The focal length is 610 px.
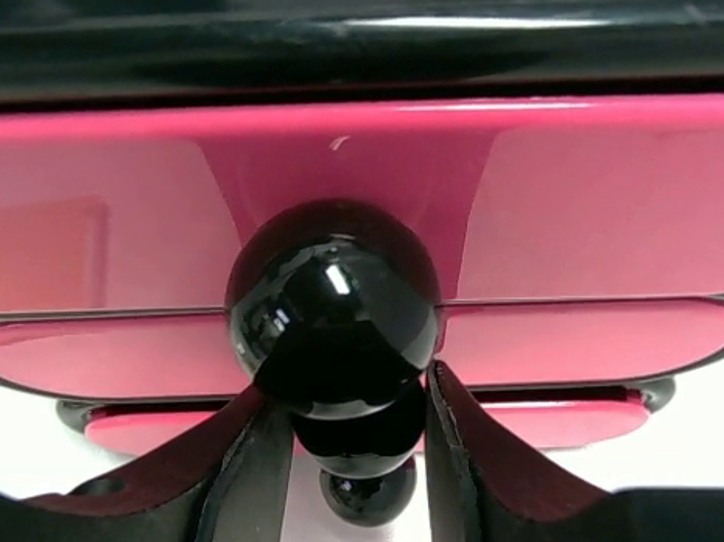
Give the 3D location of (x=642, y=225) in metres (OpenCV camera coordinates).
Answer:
(0.047, -0.008, 0.101)

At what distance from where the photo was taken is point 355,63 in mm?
77

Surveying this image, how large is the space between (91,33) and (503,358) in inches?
4.40

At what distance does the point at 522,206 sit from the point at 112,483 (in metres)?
0.071

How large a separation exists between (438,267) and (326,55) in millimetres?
47

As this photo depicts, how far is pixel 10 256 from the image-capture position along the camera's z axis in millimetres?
106

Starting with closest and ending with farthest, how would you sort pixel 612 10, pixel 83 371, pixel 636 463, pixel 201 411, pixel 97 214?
pixel 612 10 → pixel 97 214 → pixel 83 371 → pixel 201 411 → pixel 636 463

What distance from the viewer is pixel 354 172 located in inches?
3.55

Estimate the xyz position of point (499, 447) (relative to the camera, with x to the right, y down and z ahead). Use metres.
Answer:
(0.021, 0.027, 0.090)

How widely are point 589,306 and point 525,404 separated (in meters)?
0.053

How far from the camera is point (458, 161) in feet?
0.290

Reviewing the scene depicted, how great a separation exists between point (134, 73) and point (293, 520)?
0.175 m

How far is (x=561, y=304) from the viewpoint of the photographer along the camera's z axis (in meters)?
0.128

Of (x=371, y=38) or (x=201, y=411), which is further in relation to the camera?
(x=201, y=411)

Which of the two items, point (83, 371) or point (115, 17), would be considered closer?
point (115, 17)

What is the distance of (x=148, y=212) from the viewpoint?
0.097 metres

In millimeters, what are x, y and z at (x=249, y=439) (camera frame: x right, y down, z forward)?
(-17, 26, 95)

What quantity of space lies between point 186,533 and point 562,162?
0.228 feet

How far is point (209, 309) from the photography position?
126 millimetres

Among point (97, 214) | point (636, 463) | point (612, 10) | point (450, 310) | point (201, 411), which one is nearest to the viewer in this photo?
point (612, 10)

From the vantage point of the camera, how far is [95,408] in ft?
0.598

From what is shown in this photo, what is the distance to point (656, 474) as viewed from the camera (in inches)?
8.38

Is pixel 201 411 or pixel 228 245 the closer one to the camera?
pixel 228 245
